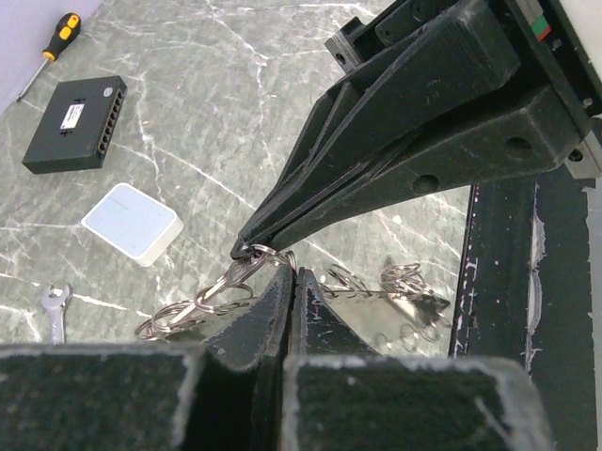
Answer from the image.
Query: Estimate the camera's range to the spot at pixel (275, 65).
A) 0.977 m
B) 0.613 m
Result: B
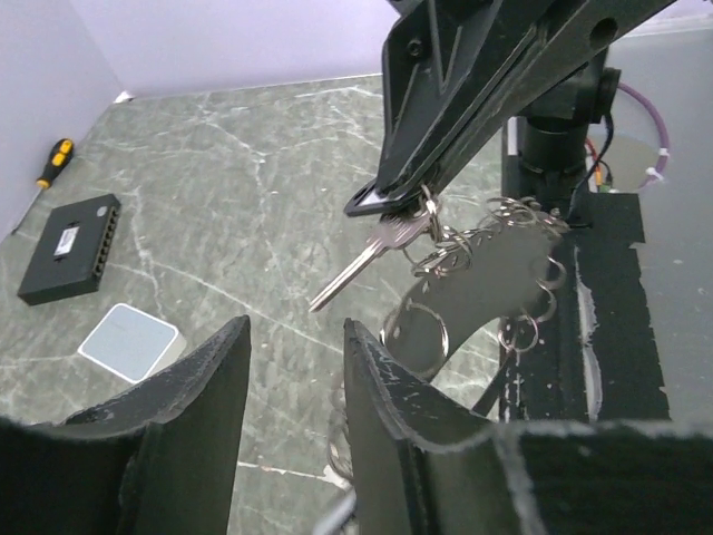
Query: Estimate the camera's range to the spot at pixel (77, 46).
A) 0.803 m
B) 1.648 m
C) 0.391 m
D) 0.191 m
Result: A
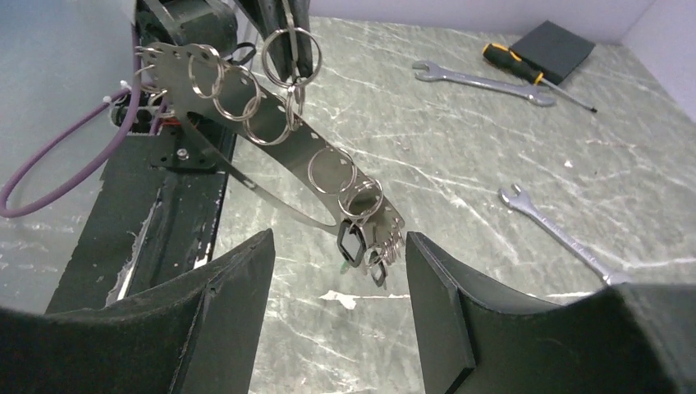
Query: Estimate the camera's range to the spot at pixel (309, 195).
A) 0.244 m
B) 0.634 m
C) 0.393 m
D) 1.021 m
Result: C
